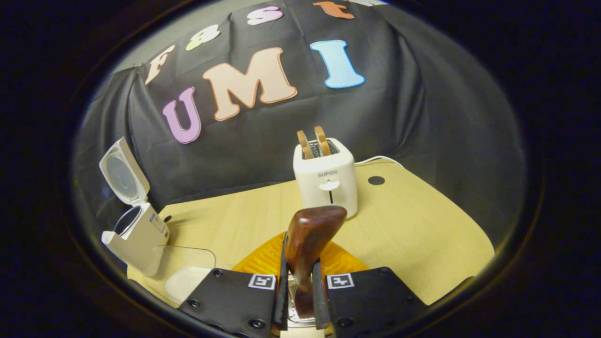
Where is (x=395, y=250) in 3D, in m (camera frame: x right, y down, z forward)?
(0.187, 0.176, 0.217)

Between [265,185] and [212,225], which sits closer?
[212,225]

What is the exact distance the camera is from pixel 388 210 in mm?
323

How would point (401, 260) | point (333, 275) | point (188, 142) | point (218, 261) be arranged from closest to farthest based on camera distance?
point (333, 275) < point (401, 260) < point (218, 261) < point (188, 142)

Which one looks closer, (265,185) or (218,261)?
(218,261)

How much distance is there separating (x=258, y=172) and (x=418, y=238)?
656mm

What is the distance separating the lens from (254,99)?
0.532m

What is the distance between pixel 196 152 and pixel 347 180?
0.703 metres

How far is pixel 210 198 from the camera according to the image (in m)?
0.587

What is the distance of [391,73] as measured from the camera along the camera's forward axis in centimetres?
42.7

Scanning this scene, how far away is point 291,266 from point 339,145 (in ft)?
1.046

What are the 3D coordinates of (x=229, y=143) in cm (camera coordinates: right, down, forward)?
(-31.7, -14.7, 61.3)

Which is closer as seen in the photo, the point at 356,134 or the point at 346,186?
the point at 346,186

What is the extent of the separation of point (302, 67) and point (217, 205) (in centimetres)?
72.8

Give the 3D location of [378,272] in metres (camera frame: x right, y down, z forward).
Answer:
(0.047, 0.068, 0.062)

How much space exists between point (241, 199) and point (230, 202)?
0.164 feet

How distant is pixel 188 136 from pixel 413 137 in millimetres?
1071

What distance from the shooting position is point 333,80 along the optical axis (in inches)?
19.25

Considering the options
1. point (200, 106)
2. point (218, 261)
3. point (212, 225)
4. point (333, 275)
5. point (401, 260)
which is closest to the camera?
point (333, 275)

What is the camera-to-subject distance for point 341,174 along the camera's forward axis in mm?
280

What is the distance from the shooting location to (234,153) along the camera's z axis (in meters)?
0.633

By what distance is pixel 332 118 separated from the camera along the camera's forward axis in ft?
1.820

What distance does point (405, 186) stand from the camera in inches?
14.90
